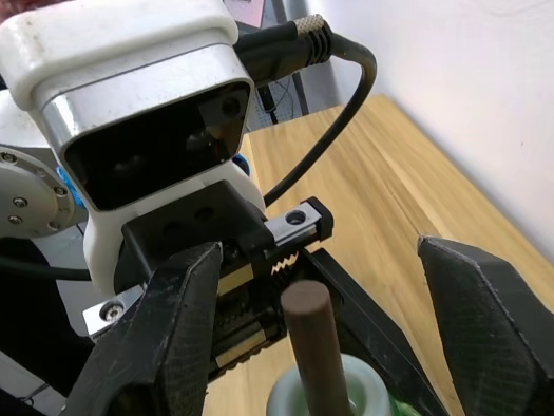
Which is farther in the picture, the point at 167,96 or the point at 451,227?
the point at 451,227

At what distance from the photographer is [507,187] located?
358mm

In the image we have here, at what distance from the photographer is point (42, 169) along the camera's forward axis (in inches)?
7.20

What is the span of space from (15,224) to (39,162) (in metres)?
0.039

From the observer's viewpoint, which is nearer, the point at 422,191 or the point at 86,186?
the point at 86,186

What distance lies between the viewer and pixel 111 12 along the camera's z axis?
0.269 feet

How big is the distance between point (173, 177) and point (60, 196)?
110 millimetres

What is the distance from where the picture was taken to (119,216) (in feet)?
0.393

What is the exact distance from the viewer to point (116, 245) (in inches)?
5.06

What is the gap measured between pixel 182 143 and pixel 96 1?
0.033 metres

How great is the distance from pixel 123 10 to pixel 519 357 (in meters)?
0.094

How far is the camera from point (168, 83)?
8.3cm

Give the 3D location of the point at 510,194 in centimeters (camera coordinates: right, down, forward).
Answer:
(20.4, -1.1, 35.5)

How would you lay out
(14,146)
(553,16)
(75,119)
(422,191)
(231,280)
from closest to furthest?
1. (75,119)
2. (231,280)
3. (14,146)
4. (553,16)
5. (422,191)

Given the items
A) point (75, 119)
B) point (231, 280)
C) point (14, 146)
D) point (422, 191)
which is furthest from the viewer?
point (422, 191)

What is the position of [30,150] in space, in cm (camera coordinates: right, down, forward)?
(-10.6, -2.5, 17.7)

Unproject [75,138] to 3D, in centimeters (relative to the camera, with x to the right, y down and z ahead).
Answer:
(-4.1, -1.4, 8.3)

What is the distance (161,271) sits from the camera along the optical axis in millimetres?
85

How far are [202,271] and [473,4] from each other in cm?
35.3

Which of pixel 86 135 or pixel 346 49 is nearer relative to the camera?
pixel 86 135

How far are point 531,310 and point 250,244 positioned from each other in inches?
2.70

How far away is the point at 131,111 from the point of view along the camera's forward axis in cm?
8.0

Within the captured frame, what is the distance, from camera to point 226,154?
0.114 metres
